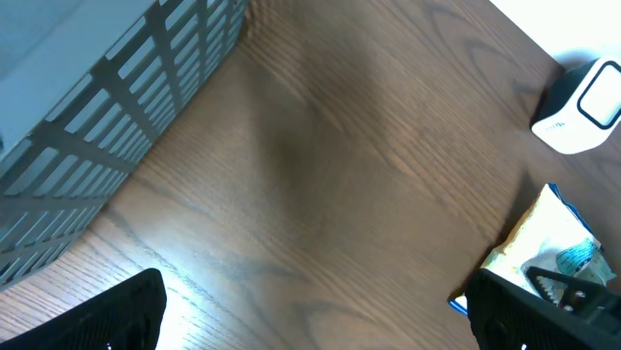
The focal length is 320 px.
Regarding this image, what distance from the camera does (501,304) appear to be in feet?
0.258

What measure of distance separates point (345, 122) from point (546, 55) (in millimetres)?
396

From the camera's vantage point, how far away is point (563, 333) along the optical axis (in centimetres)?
6.0

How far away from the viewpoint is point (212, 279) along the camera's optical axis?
35.4cm

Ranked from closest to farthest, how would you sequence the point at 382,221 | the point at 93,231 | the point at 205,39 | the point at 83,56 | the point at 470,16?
the point at 83,56
the point at 205,39
the point at 93,231
the point at 382,221
the point at 470,16

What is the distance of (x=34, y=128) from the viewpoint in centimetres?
12.4

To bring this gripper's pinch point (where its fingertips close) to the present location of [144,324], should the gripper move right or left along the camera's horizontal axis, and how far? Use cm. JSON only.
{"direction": "left", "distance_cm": 4.5}

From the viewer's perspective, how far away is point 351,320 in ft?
1.278

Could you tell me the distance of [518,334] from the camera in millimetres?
74

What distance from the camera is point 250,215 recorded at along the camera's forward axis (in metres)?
0.373

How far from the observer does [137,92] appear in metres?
0.202

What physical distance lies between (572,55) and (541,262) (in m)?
0.348

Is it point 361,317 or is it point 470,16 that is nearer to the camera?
point 361,317

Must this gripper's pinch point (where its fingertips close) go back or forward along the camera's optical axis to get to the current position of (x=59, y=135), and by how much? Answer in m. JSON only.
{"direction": "forward", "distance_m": 0.056}

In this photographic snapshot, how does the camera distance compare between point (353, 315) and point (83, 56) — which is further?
point (353, 315)

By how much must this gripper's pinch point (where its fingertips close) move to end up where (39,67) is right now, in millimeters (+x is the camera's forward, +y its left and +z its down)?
(27, 106, -76)

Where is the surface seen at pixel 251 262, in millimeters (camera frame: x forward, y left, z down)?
(367, 71, 101)

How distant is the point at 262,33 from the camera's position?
1.326 ft

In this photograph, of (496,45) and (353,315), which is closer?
(353,315)

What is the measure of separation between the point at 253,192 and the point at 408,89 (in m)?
0.263

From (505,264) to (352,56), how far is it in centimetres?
35.3

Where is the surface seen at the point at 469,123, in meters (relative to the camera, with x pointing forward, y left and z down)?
(0.472, -0.236, -0.078)

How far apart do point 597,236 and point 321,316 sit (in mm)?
479

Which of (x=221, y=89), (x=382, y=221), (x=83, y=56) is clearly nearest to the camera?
(x=83, y=56)

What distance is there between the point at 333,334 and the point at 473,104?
1.270 feet

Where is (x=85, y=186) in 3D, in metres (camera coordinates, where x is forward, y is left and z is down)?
(0.236, 0.172, 0.008)

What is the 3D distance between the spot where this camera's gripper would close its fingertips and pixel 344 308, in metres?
0.324
